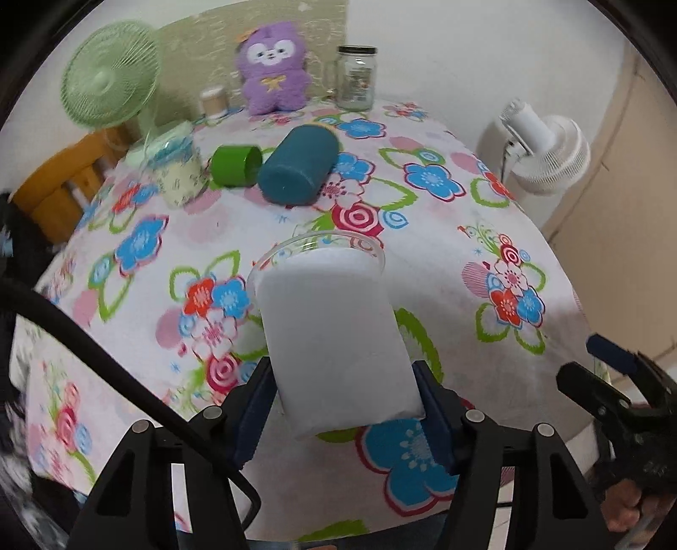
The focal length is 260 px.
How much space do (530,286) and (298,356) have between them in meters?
0.237

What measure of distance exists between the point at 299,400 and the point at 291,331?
29 mm

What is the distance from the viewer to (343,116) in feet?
1.310

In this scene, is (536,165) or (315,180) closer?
(315,180)

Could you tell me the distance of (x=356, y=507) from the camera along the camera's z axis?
0.405 ft

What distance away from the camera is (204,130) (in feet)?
1.302

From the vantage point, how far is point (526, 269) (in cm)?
22.2

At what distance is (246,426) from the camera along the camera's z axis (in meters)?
0.072

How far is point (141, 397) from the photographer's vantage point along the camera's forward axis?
4.0 cm

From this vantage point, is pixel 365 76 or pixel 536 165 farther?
pixel 536 165

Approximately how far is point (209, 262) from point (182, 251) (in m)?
0.043

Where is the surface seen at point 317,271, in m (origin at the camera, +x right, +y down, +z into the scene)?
(-0.010, -0.010, 0.113)

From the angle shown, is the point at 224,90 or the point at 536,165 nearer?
the point at 224,90

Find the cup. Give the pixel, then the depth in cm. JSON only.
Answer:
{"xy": [334, 339], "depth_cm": 10.0}

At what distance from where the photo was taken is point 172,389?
0.522 ft

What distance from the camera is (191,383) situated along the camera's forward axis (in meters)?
0.162

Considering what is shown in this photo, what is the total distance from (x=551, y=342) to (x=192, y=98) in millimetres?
771

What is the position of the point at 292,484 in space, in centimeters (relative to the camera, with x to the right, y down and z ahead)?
(-3.1, 12.0, 13.1)
